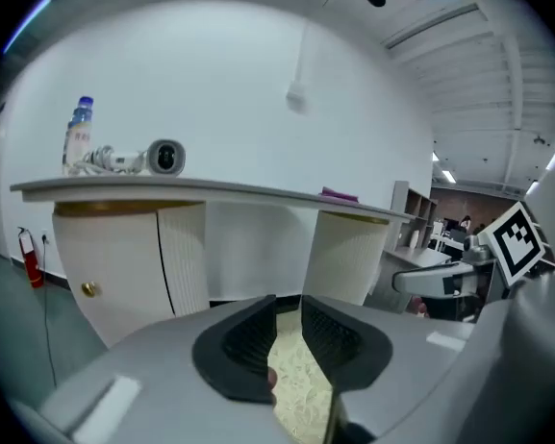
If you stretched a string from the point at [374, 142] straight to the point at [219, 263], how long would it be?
136.4 cm
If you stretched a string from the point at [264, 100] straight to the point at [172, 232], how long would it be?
81.0 cm
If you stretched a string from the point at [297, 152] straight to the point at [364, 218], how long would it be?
54.7 cm
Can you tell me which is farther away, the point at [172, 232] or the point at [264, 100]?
the point at [264, 100]
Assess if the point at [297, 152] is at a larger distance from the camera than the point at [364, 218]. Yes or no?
yes
